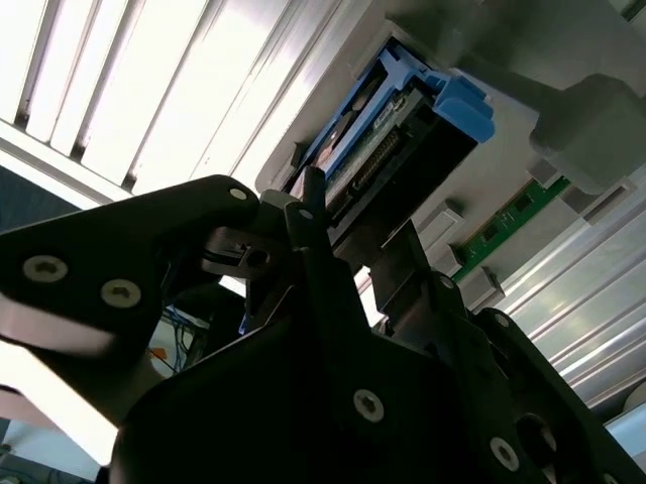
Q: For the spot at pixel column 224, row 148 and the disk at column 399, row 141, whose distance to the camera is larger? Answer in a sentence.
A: The spot at pixel column 224, row 148 is farther.
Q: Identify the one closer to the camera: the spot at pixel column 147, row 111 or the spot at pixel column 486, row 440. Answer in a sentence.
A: I'd say the spot at pixel column 486, row 440.
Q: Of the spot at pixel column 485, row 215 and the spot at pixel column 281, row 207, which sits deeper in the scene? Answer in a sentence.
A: The spot at pixel column 485, row 215 is more distant.
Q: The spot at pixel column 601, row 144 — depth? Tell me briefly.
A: Maybe 4.8 in.
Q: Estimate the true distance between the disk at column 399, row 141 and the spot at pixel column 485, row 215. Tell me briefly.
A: Best guess: 7.6 in.
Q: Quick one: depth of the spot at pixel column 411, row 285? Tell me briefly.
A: Depth: 4.8 in.
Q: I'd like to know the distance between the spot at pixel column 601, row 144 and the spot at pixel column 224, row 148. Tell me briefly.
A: Somewhere around 8.8 in.
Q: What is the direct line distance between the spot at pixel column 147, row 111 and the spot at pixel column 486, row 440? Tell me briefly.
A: ~10.9 in
